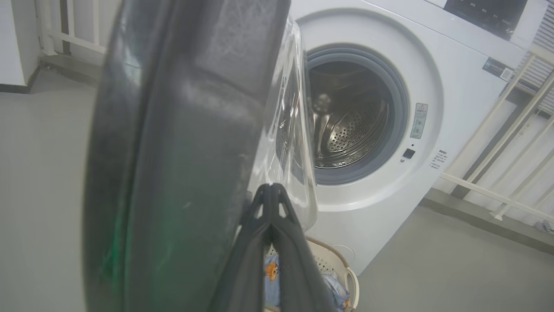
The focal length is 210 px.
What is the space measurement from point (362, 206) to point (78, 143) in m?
1.152

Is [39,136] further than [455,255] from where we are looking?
No

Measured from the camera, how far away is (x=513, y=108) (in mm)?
1278

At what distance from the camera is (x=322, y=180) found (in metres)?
0.603

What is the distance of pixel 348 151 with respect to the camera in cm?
58.5

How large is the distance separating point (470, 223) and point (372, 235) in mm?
1346

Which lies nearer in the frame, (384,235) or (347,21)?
(347,21)

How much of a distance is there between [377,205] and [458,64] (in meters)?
0.374

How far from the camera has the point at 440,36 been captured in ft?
1.339

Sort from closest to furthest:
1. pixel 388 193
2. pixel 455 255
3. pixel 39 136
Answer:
pixel 388 193, pixel 39 136, pixel 455 255

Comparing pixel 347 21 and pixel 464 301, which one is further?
pixel 464 301

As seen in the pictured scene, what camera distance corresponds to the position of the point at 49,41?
1317 mm

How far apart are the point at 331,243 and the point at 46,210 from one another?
33.99 inches

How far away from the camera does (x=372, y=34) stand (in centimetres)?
43.6

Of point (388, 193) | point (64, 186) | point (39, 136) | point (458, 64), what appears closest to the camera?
point (458, 64)

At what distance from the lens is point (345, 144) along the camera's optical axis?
0.578 metres

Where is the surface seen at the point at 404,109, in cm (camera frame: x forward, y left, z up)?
(49.3, -29.9, 13.4)

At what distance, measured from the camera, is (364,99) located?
50.6cm

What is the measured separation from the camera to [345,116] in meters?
0.545

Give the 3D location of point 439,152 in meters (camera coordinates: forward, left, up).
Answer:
(0.508, -0.395, 0.034)

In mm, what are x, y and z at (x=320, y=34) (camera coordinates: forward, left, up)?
(449, -95, 283)

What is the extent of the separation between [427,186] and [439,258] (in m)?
0.717

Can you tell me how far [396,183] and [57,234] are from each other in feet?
3.052
